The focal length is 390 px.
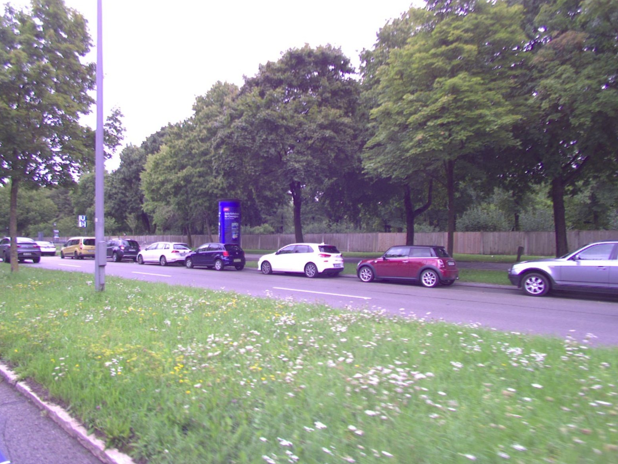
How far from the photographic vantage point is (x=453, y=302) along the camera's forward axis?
33.0ft

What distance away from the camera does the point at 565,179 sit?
67.9ft

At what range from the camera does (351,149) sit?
751 inches

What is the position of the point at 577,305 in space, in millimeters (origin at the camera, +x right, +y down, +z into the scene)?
(6456, 1731, 10006)

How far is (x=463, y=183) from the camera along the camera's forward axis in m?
25.8

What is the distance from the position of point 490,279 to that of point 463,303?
6.04 m

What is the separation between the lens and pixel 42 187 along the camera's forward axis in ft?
38.9

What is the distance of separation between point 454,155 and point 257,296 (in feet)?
28.9

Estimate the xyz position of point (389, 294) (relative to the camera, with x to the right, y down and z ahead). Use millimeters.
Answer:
(2319, 1751, 11646)

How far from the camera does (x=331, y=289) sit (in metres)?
12.4

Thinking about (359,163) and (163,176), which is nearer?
(359,163)

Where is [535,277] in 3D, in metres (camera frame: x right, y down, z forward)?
(6.43, 1.27, 11.75)

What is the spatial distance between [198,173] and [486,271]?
66.3ft

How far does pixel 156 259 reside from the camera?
23907mm

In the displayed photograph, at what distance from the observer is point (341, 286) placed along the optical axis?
13.7 m

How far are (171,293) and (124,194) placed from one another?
66.8m

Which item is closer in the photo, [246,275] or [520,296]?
[520,296]

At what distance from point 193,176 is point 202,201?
190cm

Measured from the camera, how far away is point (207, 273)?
63.6 feet

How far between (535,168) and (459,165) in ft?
29.6

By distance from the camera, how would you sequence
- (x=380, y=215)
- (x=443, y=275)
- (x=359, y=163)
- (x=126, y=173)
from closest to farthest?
1. (x=443, y=275)
2. (x=359, y=163)
3. (x=380, y=215)
4. (x=126, y=173)

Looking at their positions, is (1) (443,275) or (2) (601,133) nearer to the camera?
(1) (443,275)

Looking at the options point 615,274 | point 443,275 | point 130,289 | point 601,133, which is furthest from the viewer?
point 601,133
